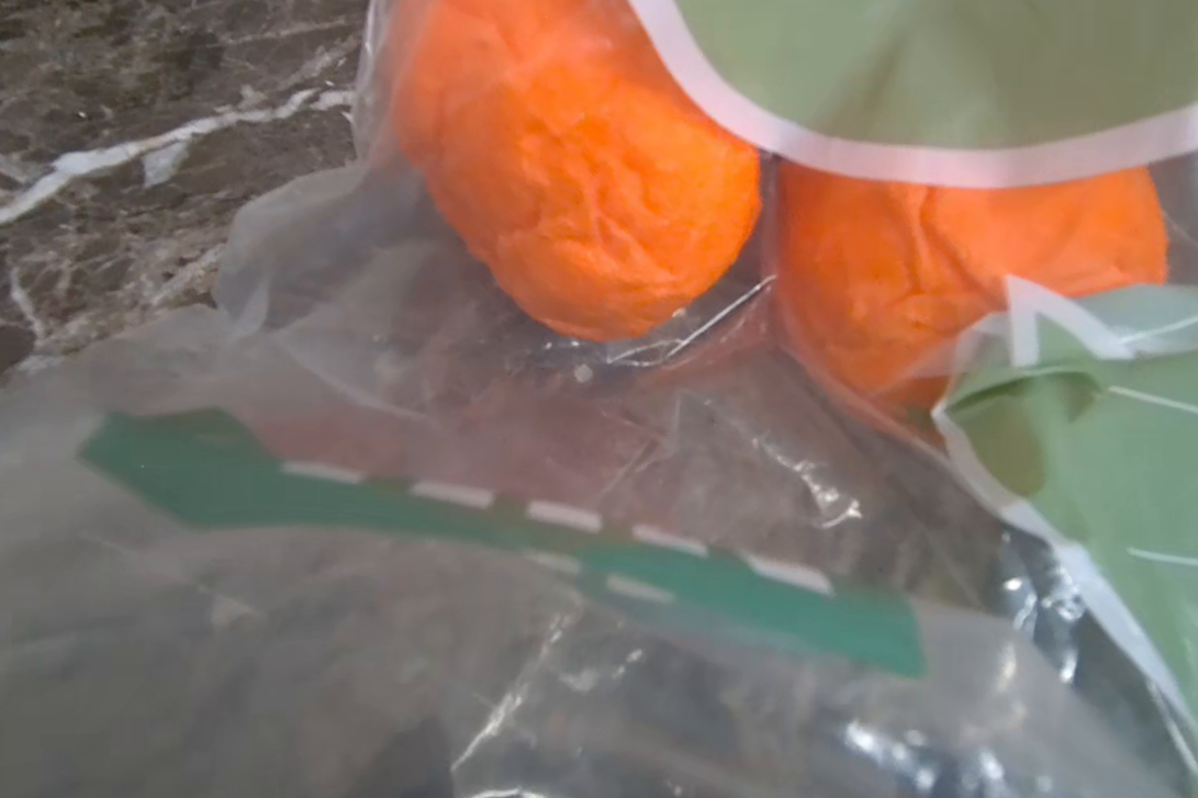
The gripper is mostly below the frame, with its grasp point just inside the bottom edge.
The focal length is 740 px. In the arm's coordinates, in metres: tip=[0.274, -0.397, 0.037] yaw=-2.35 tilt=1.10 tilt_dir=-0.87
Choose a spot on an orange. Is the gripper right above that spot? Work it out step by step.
Orange: at (595, 187)
Going straight down, the gripper lands at: (635, 795)
Offset right in the image ≈ -0.014 m
Offset up in the image ≈ 0.070 m
Image right, in the arm's axes = (cos(yaw), sin(yaw)) = (cos(-2.35), sin(-2.35)) = (-0.703, -0.711)
Image up, in the arm's axes = (-sin(yaw), cos(yaw)) = (0.711, -0.703)
Move = offset right · image right + offset up · image up = -0.014 · (-0.703, -0.711) + 0.070 · (0.711, -0.703) = (0.060, -0.039) m
New position = tip + move = (0.274, -0.397) + (0.060, -0.039) = (0.334, -0.436) m
Length of the move = √(0.060² + (-0.039)²) = 0.072 m
Lined up (within 0.02 m)? 0.072 ≥ 0.02, so no
